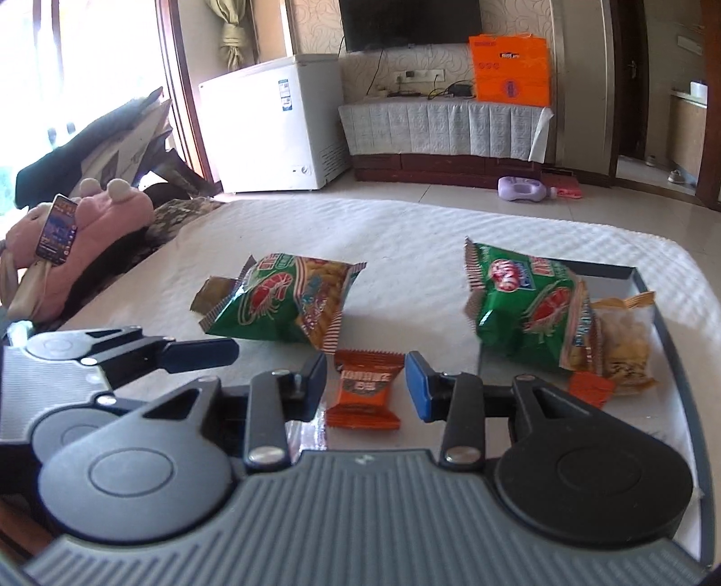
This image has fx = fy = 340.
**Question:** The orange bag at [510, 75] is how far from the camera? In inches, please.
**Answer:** From the viewpoint of this photo, the orange bag at [510, 75] is 53.1 inches away.

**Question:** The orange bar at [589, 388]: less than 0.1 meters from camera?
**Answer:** No

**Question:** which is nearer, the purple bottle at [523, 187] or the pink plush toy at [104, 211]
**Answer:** Of the purple bottle at [523, 187] and the pink plush toy at [104, 211], the lower depth value goes to the pink plush toy.

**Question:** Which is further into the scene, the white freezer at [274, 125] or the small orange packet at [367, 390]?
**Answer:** Depth comparison of the white freezer at [274, 125] and the small orange packet at [367, 390]: the farther is the white freezer.

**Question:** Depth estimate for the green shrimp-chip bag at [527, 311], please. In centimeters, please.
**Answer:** The distance between the lens and the green shrimp-chip bag at [527, 311] is 21.0 centimeters.

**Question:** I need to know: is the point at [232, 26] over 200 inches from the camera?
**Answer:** No

